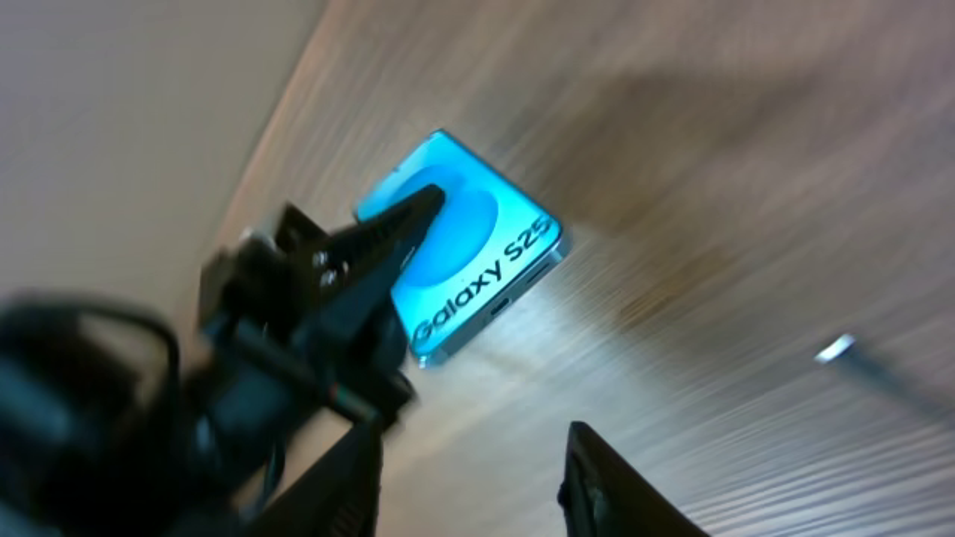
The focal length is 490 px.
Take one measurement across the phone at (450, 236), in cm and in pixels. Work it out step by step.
Physical size ≈ 6.4 cm
Edge pixels: (392, 288), (511, 184)
Apparent size = √((511 - 392)² + (288 - 184)²) = 158 px
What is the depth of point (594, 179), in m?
0.332
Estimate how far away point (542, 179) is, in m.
0.355
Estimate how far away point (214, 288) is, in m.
0.187
